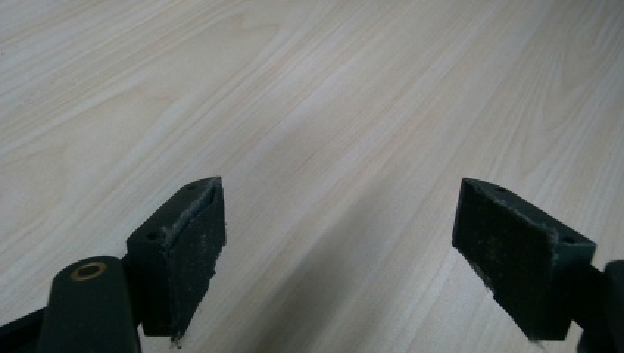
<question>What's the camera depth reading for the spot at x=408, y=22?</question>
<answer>21.6 centimetres</answer>
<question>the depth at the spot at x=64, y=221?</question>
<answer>13.4 centimetres</answer>
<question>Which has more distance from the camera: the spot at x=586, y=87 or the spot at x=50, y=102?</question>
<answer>the spot at x=586, y=87</answer>
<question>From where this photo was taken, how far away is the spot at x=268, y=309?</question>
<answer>13.1 centimetres</answer>
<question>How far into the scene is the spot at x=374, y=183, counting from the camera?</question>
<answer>16.2 centimetres</answer>
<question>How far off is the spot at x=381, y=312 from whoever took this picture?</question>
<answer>13.7 centimetres</answer>
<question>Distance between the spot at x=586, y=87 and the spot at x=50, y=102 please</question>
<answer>31.9 centimetres</answer>
